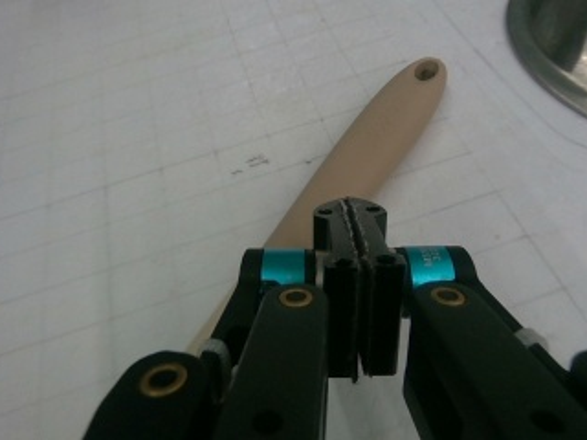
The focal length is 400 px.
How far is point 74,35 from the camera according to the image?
0.769ft

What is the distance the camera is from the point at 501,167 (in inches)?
5.82

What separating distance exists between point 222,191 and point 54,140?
0.09 m

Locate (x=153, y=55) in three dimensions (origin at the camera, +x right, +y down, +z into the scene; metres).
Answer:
(-0.075, -0.088, 0.214)

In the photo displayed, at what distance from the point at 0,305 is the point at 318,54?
0.565ft

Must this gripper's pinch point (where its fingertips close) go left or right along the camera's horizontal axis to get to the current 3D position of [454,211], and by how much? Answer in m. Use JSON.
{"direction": "right", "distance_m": 0.046}

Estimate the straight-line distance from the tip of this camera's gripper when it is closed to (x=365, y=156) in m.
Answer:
0.05

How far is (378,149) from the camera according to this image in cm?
14.8

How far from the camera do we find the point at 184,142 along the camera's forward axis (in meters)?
0.18

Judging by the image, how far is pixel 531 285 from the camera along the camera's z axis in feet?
0.41

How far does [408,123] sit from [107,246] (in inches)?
4.96

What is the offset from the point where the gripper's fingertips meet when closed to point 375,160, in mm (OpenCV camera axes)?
(18, -30, 35)

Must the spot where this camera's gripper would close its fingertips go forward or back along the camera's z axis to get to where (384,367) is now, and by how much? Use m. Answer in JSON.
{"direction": "back", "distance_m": 0.034}

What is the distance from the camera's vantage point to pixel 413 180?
15.0 centimetres

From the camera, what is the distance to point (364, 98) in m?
0.18

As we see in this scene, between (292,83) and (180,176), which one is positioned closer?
(180,176)

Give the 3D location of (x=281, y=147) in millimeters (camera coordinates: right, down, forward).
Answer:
(-5, -30, 168)

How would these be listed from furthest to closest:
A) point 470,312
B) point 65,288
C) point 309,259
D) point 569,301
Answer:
point 65,288 → point 569,301 → point 309,259 → point 470,312

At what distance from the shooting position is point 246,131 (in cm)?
17.6

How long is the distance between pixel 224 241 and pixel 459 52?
139 millimetres

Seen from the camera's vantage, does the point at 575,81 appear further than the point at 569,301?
Yes

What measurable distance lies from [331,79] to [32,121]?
149 millimetres

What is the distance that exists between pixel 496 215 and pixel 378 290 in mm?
85

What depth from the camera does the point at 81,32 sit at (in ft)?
0.77

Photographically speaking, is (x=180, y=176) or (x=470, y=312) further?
(x=180, y=176)

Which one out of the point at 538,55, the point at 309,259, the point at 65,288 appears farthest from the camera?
the point at 538,55

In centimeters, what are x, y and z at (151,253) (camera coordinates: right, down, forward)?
(-5.3, 1.3, 15.0)
